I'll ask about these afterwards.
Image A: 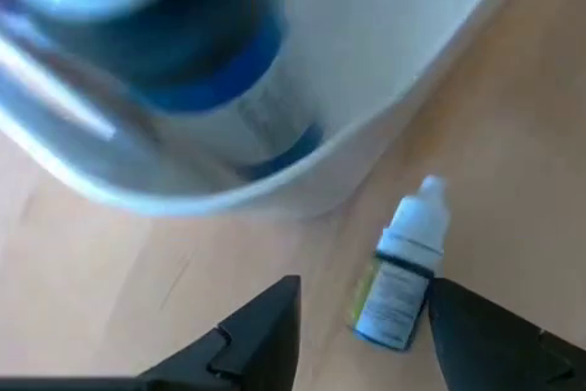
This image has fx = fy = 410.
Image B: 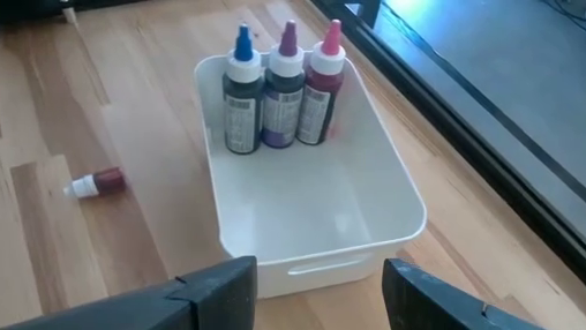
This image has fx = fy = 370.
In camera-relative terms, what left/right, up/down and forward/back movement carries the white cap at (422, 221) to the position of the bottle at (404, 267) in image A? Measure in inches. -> Left 0.2 inches, down 0.5 inches, back 0.1 inches.
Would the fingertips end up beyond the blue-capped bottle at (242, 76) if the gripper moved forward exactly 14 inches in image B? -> Yes.
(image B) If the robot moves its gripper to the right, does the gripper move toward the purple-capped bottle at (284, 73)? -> No.
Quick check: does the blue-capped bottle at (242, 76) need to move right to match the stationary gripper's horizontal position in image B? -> Yes.
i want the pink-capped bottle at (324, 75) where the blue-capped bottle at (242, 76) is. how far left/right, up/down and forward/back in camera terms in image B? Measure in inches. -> Left 2.6 inches, down 0.3 inches, back 0.9 inches.
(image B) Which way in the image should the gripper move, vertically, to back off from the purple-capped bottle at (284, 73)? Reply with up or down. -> Down.
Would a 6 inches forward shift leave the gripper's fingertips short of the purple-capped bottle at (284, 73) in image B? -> Yes.
